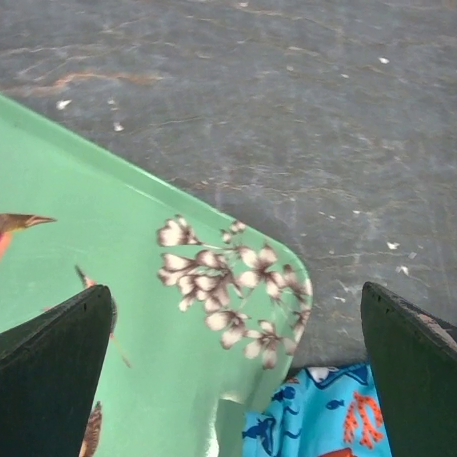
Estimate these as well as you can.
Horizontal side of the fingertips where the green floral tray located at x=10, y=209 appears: left
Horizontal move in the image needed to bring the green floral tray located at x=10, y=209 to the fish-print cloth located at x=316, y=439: right.
